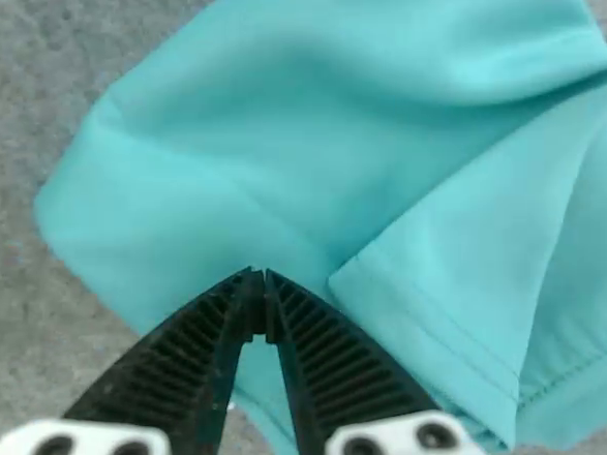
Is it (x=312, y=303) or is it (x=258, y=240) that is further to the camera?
(x=258, y=240)

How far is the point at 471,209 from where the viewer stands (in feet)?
0.425

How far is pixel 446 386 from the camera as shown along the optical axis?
5.35 inches

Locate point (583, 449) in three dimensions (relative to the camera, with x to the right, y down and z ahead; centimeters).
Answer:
(11.5, 9.1, 19.7)

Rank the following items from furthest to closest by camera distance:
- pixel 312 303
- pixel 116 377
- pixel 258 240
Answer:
pixel 258 240, pixel 312 303, pixel 116 377

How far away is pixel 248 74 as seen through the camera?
122 mm

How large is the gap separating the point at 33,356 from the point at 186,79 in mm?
124

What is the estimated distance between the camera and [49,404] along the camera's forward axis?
0.604 feet

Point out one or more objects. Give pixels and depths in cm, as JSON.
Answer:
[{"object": "teal shirt", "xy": [378, 146], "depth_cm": 13.2}]

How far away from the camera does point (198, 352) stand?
0.097m

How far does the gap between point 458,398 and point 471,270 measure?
0.122ft

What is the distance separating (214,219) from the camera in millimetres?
134

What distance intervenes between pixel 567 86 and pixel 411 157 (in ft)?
0.137

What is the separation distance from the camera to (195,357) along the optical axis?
0.096m

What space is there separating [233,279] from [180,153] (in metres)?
0.039

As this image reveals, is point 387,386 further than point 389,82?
No

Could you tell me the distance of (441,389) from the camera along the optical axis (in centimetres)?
13.6

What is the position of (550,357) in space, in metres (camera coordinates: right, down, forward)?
(0.077, 0.040, 0.150)
